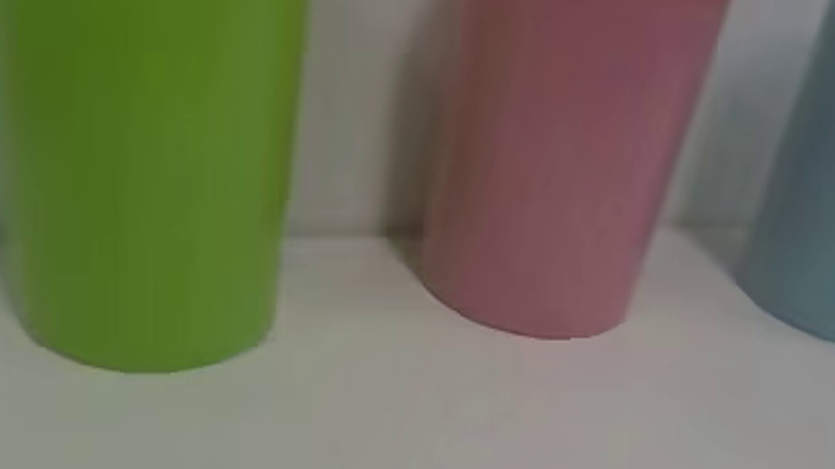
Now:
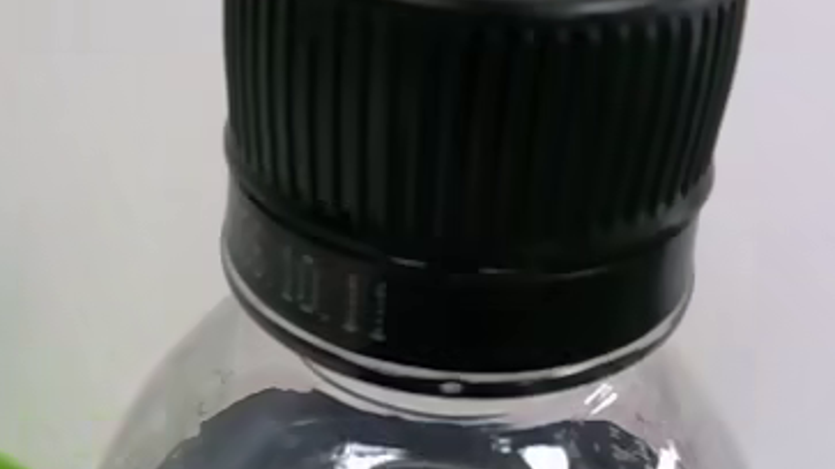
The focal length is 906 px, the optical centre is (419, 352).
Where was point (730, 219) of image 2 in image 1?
out of view
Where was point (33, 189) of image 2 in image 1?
out of view
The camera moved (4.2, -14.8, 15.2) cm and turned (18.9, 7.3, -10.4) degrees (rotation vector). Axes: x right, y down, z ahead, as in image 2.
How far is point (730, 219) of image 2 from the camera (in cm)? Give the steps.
Same point in image 1: out of view, so can't triangulate
Depth by eye: about 52.3 cm
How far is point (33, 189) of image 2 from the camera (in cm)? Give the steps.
Same point in image 1: out of view, so can't triangulate
Depth by eye: about 38.4 cm
